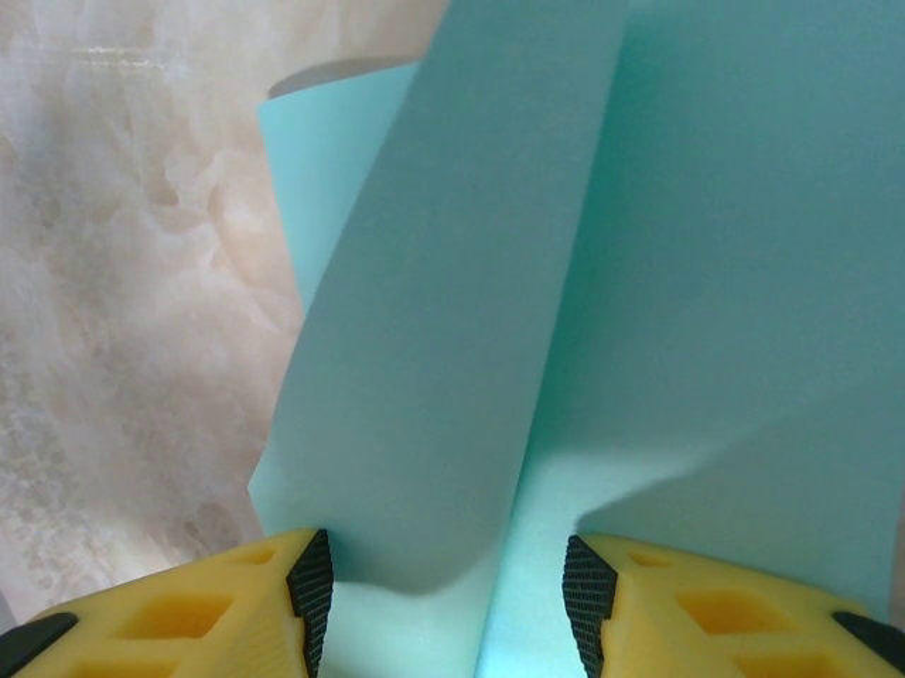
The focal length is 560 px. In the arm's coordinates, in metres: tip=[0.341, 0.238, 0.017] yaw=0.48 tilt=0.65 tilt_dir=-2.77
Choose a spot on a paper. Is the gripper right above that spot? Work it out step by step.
Paper: at (393, 452)
Going straight down, the gripper lands at: (460, 550)
Offset right in the image ≈ -0.011 m
Offset up in the image ≈ 0.018 m
Image right, in the arm's axes = (cos(yaw), sin(yaw)) = (cos(0.48), sin(0.48)) = (0.887, 0.462)
Image up, in the arm's axes = (-sin(yaw), cos(yaw)) = (-0.462, 0.887)
Move = offset right × image right + offset up × image up = -0.011 × (0.887, 0.462) + 0.018 × (-0.462, 0.887) = (-0.018, 0.011) m
Goal = tip + move = (0.341, 0.238) + (-0.018, 0.011) = (0.323, 0.249) m
Distance to move = √((-0.018)² + 0.011²) = 0.021 m
Lined up (within 0.02 m)? 0.021 ≥ 0.02, so no
